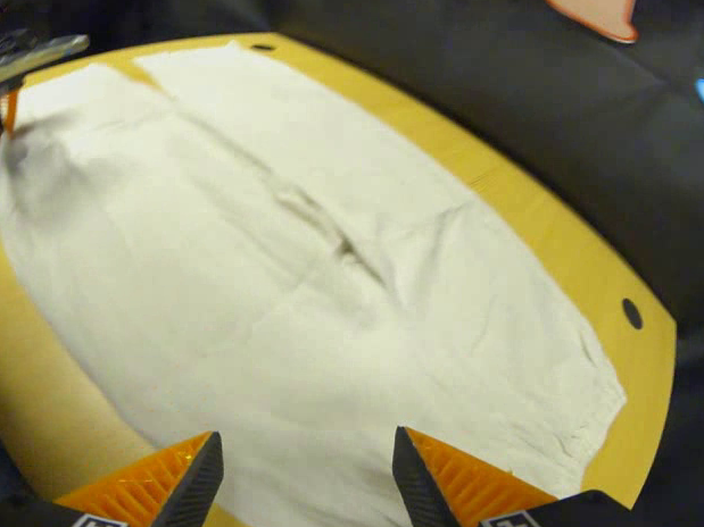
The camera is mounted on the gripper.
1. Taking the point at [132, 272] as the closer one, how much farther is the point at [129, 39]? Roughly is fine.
about 484 millimeters
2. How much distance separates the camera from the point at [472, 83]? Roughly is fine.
about 503 millimeters
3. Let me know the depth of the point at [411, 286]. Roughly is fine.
about 288 millimeters
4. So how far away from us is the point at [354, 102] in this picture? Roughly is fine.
about 491 millimeters
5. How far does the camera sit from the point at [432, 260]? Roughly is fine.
about 316 millimeters
